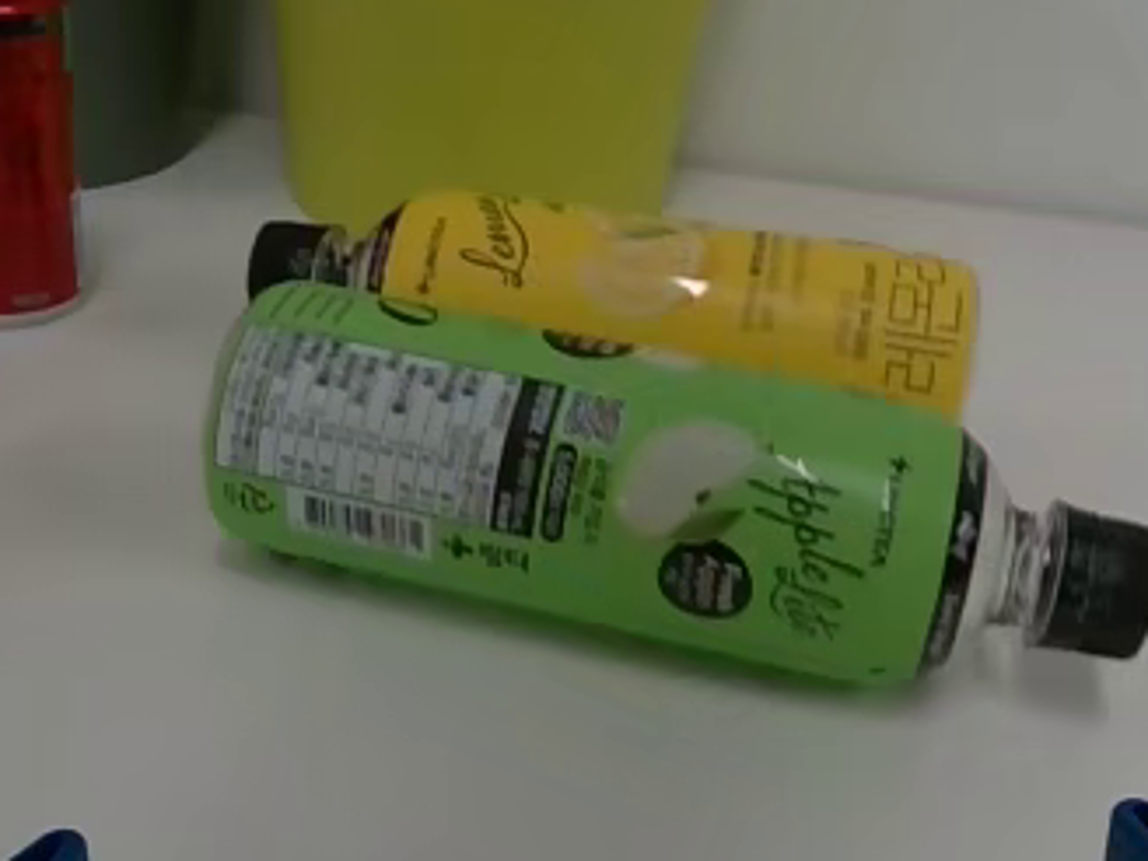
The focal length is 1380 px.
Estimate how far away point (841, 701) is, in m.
0.303
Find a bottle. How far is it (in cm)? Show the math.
Location: (666, 498)
Edge pixels: (654, 634), (712, 364)
Apparent span = √((712 - 654)² + (634 - 364)²) = 276 px
Real span ≈ 5.9 cm
Depth = focal length · real span / apparent span = 1380 · 5.9 / 276 = 29.5 cm
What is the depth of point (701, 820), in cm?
26.5
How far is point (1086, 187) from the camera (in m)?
0.670
